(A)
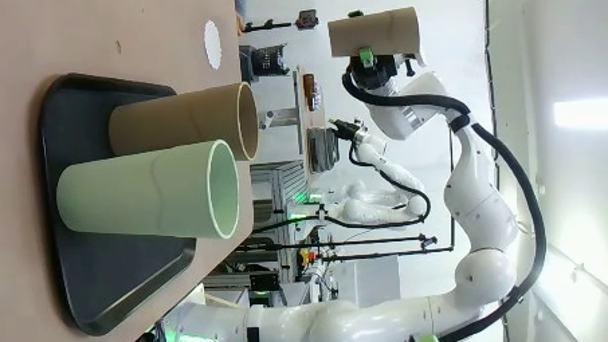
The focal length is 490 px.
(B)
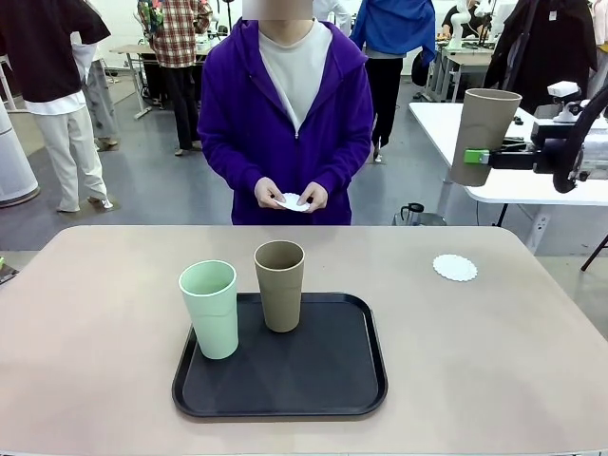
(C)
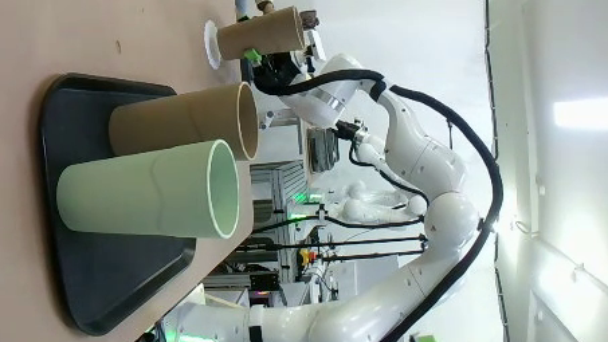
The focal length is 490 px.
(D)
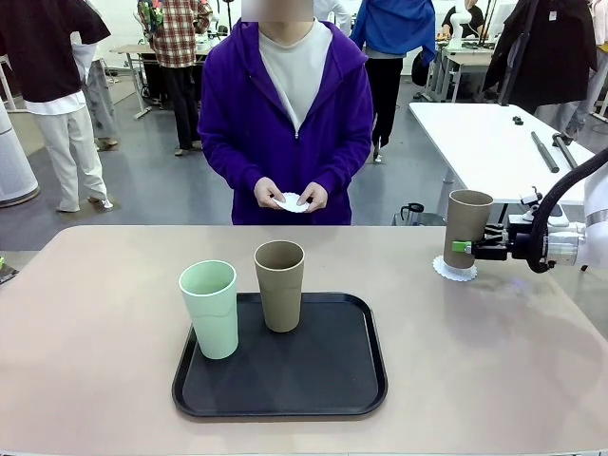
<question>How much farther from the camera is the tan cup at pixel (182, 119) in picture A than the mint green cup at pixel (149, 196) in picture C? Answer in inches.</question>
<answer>4.3 in</answer>
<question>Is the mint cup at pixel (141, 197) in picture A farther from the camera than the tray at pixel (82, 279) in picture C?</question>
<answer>no</answer>
